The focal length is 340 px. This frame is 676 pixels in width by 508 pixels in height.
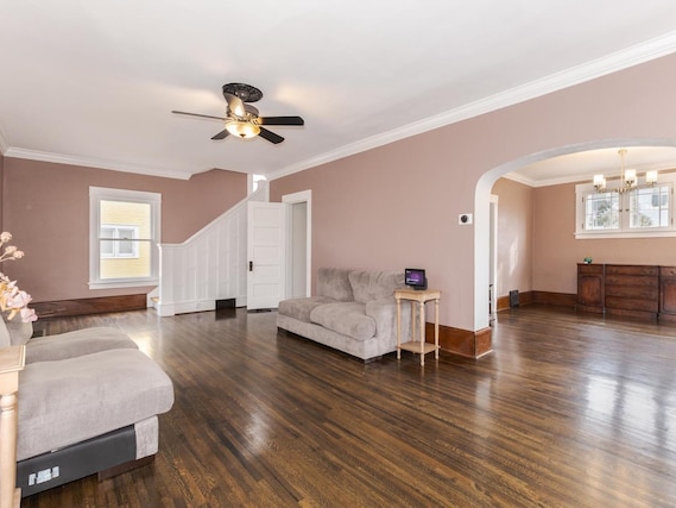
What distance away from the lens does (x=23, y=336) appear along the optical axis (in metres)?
2.64

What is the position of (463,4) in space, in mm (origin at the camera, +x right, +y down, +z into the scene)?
(828, -1642, 2263)

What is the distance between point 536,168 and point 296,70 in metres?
5.39

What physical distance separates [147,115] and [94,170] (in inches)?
132

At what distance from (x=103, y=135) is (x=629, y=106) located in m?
6.19

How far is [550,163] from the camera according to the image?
6.23m

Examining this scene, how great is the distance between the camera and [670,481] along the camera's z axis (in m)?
1.85

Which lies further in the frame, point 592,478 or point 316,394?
point 316,394

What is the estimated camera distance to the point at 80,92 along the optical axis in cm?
356

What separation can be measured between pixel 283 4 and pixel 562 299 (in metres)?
7.67

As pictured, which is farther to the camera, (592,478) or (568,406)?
(568,406)

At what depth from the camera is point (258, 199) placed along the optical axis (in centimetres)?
744

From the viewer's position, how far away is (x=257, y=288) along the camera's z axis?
657 cm

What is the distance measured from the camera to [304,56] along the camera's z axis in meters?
2.88

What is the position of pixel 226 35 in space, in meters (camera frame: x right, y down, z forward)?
(-0.84, -1.64, 2.58)

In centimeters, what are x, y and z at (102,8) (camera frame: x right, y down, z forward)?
(-158, -164, 229)

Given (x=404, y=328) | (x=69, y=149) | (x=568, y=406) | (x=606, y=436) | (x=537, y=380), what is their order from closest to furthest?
1. (x=606, y=436)
2. (x=568, y=406)
3. (x=537, y=380)
4. (x=404, y=328)
5. (x=69, y=149)

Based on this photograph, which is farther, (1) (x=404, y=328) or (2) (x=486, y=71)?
(1) (x=404, y=328)

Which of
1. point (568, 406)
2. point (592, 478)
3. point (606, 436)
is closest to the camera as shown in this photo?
point (592, 478)

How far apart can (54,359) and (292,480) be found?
6.23 feet

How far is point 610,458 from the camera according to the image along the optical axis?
6.70ft

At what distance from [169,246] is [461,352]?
535 cm

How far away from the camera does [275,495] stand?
1.75 meters
